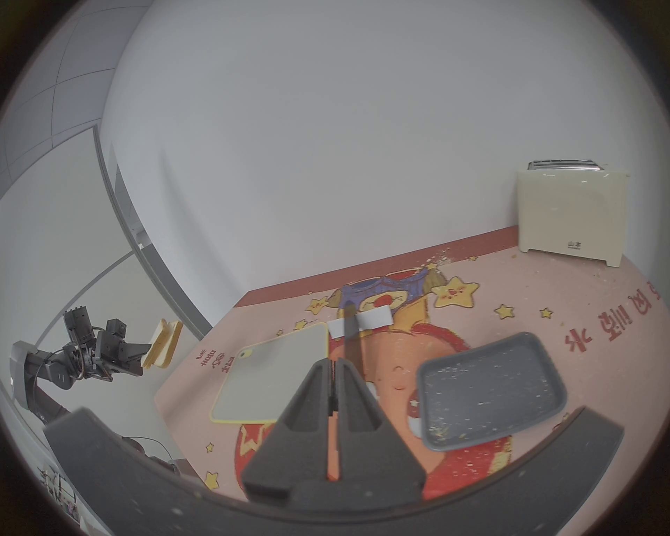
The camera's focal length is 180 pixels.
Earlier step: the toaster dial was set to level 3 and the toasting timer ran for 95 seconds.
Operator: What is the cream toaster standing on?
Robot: the pink patterned tabletop
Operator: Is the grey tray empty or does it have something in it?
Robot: The grey tray is empty.
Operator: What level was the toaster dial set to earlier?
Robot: The toaster dial was set to level 3.
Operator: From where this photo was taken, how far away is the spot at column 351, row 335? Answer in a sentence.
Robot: Measured from the camera, the spot at column 351, row 335 is 0.263 m away.
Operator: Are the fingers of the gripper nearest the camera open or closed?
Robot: closed
